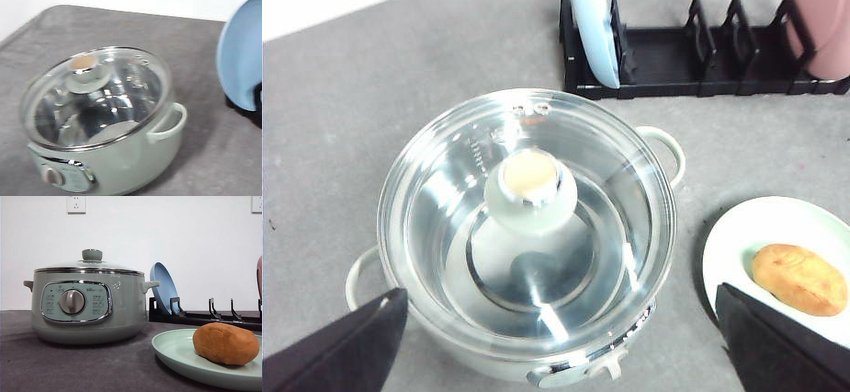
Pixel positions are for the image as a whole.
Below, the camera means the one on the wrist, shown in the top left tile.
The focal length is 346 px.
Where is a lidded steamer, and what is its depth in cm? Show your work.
Location: (107, 154)
Edge pixels: (32, 157), (171, 90)
Size in pixels = √((171 - 32)² + (157 - 90)²) = 154 px
Real size ≈ 22.9 cm
Depth = focal length · real size / size in pixels = 346 · 22.9 / 154 = 51.5 cm
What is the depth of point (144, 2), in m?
0.98
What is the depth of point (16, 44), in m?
0.98
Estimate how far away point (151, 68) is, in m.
0.58
